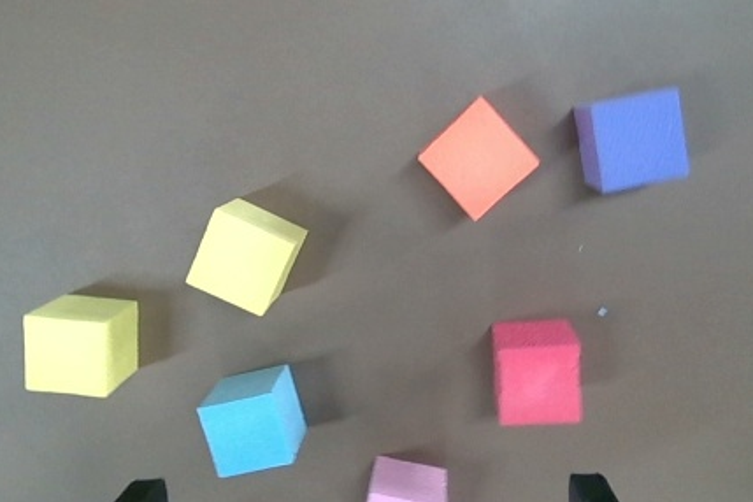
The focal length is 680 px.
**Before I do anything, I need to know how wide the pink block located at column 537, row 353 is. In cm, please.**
Around 6.1 cm.

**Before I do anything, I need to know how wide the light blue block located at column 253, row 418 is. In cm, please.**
Around 7.5 cm.

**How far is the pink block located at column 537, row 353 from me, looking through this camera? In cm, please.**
Around 49.5 cm.

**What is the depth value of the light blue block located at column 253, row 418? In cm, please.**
Around 51.0 cm.

